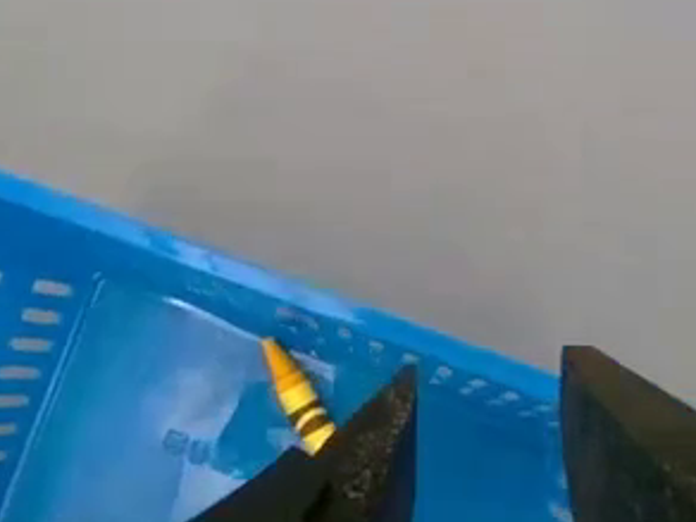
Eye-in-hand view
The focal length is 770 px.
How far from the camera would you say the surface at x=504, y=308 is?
19.2 centimetres
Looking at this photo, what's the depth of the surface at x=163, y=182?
20.3 centimetres
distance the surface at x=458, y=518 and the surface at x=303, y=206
8.6 centimetres
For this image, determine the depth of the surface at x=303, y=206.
19.9 centimetres
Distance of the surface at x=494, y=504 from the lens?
18.5 centimetres
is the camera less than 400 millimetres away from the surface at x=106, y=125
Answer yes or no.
Yes
